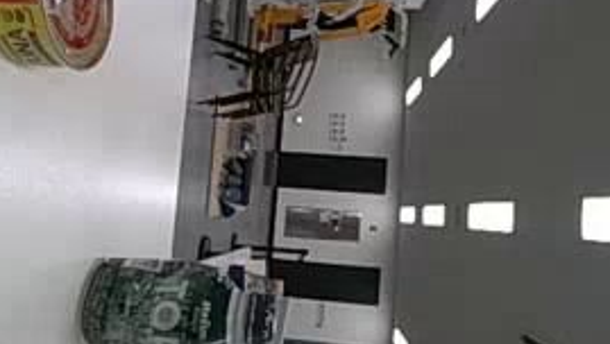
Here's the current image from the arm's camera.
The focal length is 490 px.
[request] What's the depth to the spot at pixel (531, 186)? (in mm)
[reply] About 4358 millimeters.
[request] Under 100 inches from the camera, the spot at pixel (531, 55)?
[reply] no
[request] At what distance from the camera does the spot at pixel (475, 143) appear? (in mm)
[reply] Maybe 6024 millimeters.
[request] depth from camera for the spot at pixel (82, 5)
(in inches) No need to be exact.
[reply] Its depth is about 10 inches.
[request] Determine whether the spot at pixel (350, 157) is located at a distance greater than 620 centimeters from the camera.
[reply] yes
